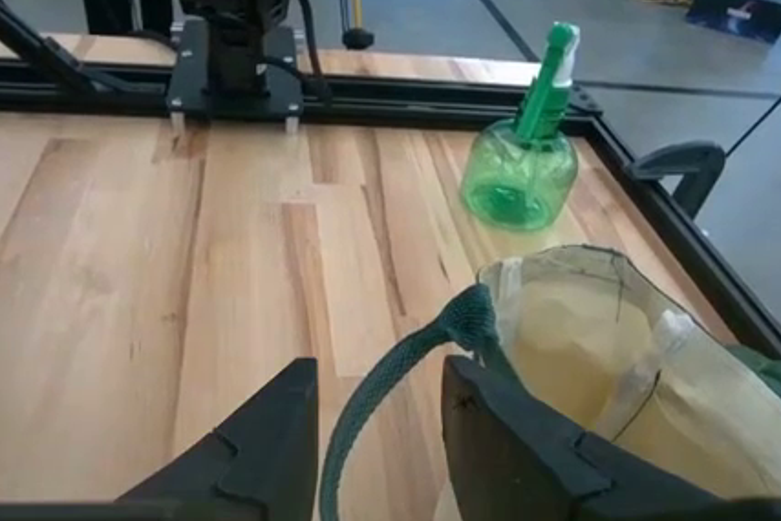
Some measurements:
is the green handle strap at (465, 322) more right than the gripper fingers yes
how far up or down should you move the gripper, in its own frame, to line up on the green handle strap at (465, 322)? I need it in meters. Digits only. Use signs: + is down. 0.04
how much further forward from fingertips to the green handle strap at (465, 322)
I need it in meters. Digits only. 0.10
